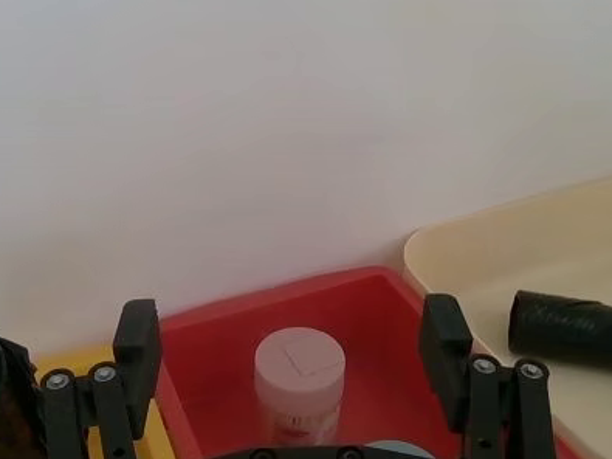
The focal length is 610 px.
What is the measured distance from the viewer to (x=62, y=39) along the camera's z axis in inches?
10.83

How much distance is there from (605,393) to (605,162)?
0.19 m

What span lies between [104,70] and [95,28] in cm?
1.9

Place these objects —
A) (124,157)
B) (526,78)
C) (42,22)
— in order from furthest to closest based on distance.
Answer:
(526,78), (124,157), (42,22)

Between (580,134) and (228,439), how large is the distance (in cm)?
35.0

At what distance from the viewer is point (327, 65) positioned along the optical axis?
1.155ft

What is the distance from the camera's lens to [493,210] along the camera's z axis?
48.5 cm

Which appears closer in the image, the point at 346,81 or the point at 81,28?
the point at 81,28

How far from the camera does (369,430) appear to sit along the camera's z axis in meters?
0.39

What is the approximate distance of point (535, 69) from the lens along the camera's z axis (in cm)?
42.8

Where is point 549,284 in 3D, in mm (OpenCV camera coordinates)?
(212, 49, 541)

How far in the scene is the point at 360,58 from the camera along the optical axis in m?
0.36

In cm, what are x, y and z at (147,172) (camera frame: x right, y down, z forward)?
(-8.5, -3.0, 32.7)

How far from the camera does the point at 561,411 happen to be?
428 millimetres

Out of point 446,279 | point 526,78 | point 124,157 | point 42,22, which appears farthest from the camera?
point 446,279

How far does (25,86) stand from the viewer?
27.5 cm

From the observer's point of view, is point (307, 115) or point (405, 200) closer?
point (307, 115)

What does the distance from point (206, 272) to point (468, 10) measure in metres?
0.22

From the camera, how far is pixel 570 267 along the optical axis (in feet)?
1.83

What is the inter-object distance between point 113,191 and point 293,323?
15.3 centimetres

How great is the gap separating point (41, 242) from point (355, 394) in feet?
0.75

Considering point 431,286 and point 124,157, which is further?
point 431,286

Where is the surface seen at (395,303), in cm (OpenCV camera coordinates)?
(6.1, 5.0, 41.8)
